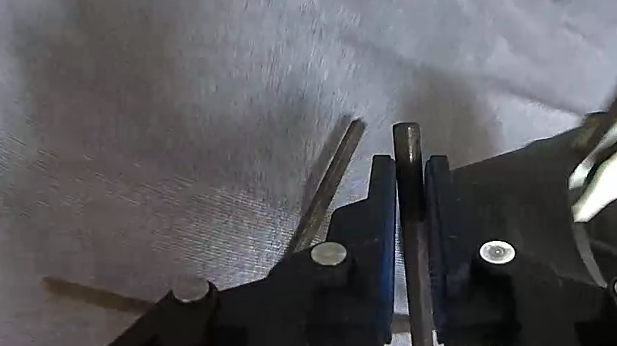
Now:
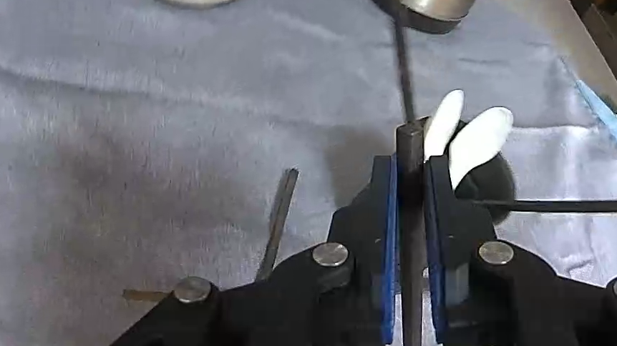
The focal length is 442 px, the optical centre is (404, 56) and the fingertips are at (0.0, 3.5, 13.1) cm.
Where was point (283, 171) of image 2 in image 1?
[341, 117]
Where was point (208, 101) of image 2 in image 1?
out of view
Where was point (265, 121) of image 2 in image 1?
[333, 34]
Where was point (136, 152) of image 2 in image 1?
[138, 28]
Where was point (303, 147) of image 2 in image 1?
[377, 86]
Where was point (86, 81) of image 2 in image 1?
out of view
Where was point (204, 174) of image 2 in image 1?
[233, 86]
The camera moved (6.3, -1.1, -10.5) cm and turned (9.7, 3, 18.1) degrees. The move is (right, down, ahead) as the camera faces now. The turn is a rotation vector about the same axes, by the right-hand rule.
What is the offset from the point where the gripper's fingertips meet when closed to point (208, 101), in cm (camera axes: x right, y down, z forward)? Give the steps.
In image 1: out of view, so can't triangulate
Depth: about 31.5 cm
Right of the camera: about -15.0 cm
Down from the camera: about 3.5 cm
From the fingertips = (right, down, depth) - fingertips = (-15.0, 3.5, 31.5) - (0.0, 3.5, 13.1) = (-15.0, 0.0, 18.4) cm
Between the fingers? no
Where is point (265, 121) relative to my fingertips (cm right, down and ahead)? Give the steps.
In image 1: (333, 34)
Lens distortion: too large to triangulate
Depth: about 33.2 cm
Right of the camera: about -10.8 cm
Down from the camera: about 5.2 cm
From the fingertips = (right, down, depth) - fingertips = (-10.8, 5.2, 33.2) - (0.0, 3.5, 13.1) = (-10.8, 1.7, 20.1) cm
Between the fingers? no
